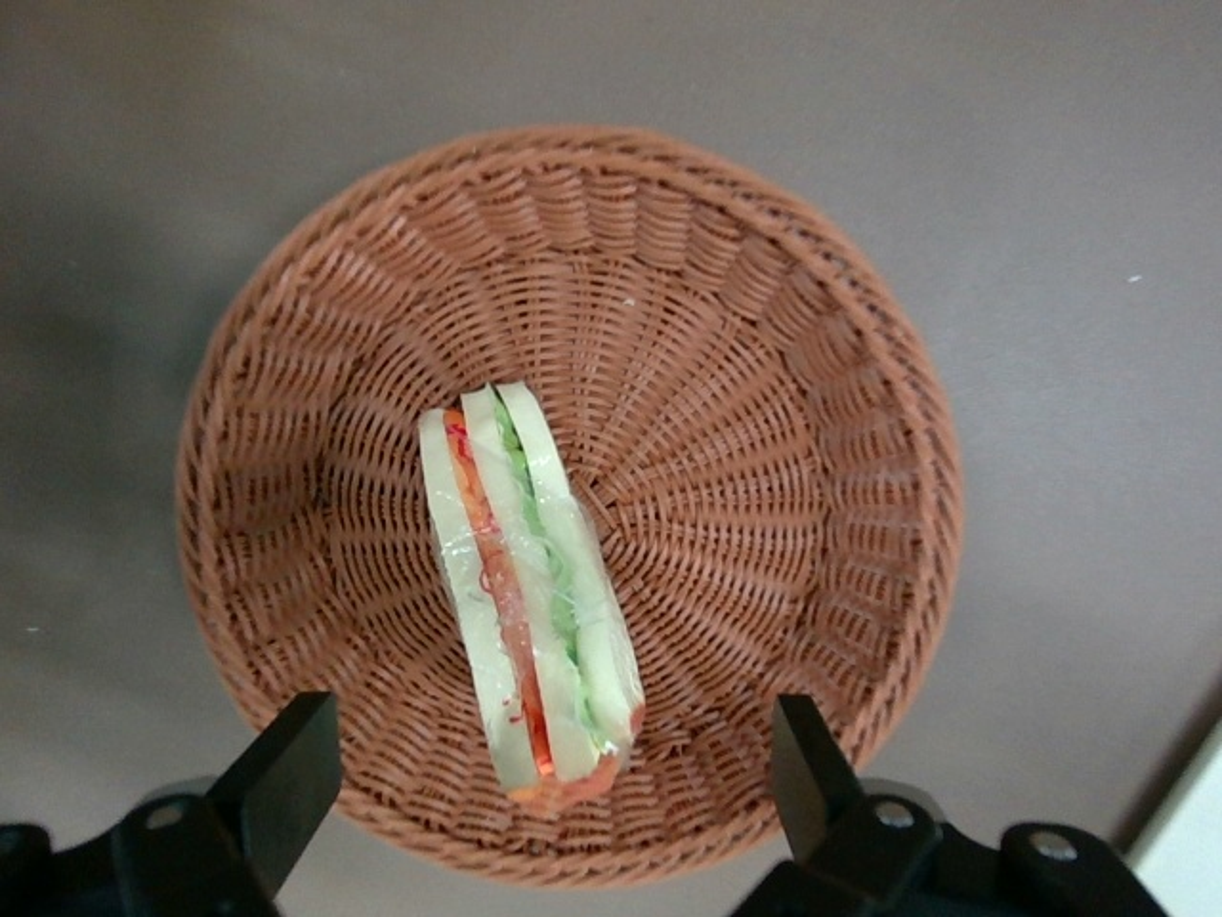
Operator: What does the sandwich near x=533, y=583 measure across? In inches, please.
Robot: 2.0 inches
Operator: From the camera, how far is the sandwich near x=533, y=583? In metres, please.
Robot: 0.242 metres
